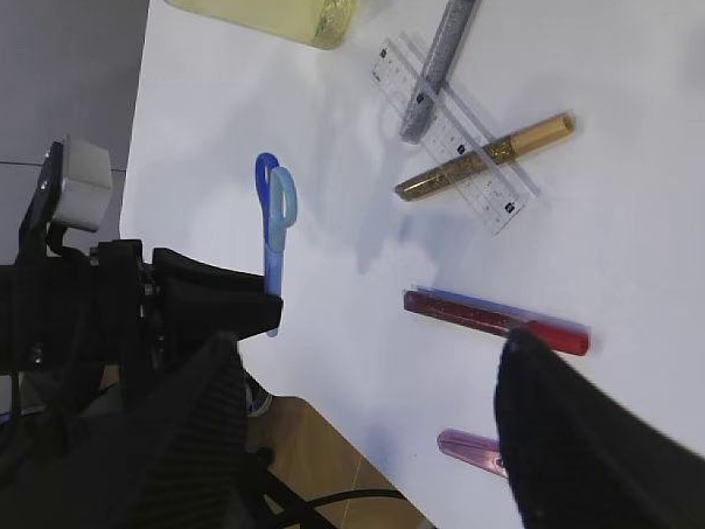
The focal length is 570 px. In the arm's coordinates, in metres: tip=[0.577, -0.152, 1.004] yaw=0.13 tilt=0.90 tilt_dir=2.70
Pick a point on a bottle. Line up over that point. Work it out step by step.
Bottle: pixel (298, 4)
Spot straight below the gripper: (695, 282)
Gap right in the image ~ -0.253 m
Gap up in the image ~ 0.195 m
Image right, in the arm's axes = (cos(yaw), sin(yaw)) = (cos(0.13), sin(0.13)) = (0.992, 0.130)
Image up, in the arm's axes = (-sin(yaw), cos(yaw)) = (-0.130, 0.992)
Move = gap right * image right + gap up * image up = -0.253 * (0.992, 0.130) + 0.195 * (-0.130, 0.992) = (-0.276, 0.161) m
Goal = tip + move = (0.577, -0.152) + (-0.276, 0.161) = (0.301, 0.009) m
Distance to move = sqrt((-0.276)**2 + 0.161**2) = 0.320 m
Already lined up (within 0.02 m)? 0.320 >= 0.02, so no
